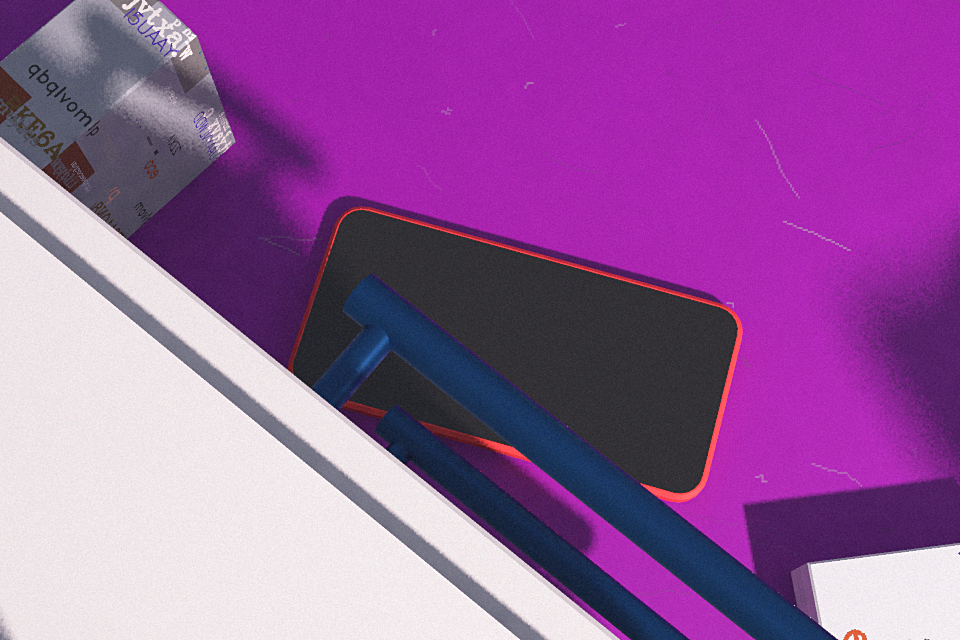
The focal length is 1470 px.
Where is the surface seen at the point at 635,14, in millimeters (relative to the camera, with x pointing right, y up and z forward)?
(60, 117, 564)

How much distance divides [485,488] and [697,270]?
5.63 inches

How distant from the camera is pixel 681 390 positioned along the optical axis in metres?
0.513

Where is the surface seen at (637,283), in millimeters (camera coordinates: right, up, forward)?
(56, 13, 525)

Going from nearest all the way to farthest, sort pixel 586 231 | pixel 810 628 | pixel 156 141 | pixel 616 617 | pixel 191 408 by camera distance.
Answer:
pixel 191 408 → pixel 810 628 → pixel 616 617 → pixel 156 141 → pixel 586 231

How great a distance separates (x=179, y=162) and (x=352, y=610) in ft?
1.031

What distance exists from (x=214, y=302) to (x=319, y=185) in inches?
2.29

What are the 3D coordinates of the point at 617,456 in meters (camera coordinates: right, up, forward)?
(0.047, -0.047, 0.506)

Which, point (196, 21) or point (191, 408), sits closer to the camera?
point (191, 408)

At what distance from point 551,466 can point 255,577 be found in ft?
0.295

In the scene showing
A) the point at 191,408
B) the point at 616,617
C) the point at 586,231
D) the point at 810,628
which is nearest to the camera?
the point at 191,408

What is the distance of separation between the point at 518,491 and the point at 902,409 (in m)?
0.140

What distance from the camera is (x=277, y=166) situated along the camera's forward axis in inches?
21.42

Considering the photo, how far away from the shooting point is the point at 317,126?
1.801 ft

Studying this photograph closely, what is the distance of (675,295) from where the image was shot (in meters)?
0.523

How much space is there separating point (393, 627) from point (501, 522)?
0.651ft

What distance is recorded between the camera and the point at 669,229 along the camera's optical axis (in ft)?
1.769

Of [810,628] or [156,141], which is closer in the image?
[810,628]

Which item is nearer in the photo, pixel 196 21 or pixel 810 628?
pixel 810 628

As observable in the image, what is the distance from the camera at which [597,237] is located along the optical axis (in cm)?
53.8

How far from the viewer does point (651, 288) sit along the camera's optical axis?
0.524 metres

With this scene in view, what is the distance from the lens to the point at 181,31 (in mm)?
464

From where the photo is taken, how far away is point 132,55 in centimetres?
46.2
